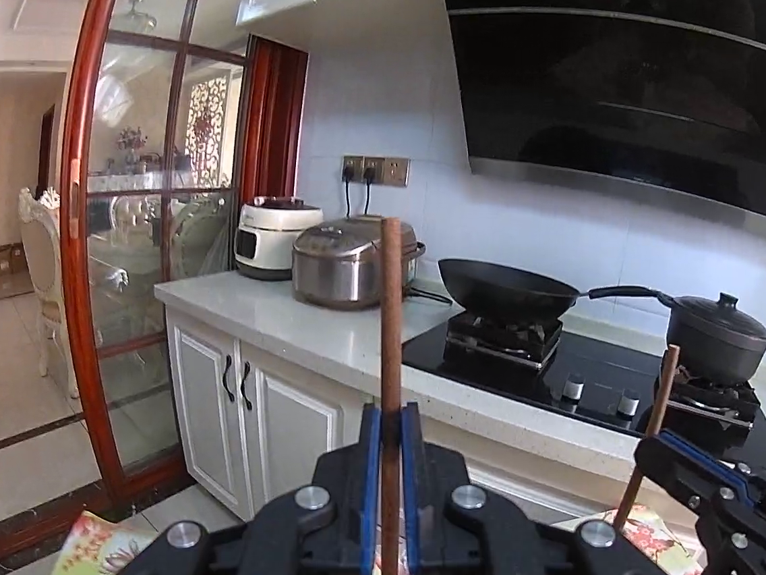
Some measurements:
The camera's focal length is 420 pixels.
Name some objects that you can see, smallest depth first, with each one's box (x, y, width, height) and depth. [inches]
- black wok: [438, 258, 142, 67]; 29.5 in
- silver rice cooker: [292, 215, 133, 94]; 38.9 in
- white rice cooker: [234, 197, 90, 84]; 46.5 in
- white dining chair: [18, 188, 60, 210]; 58.4 in

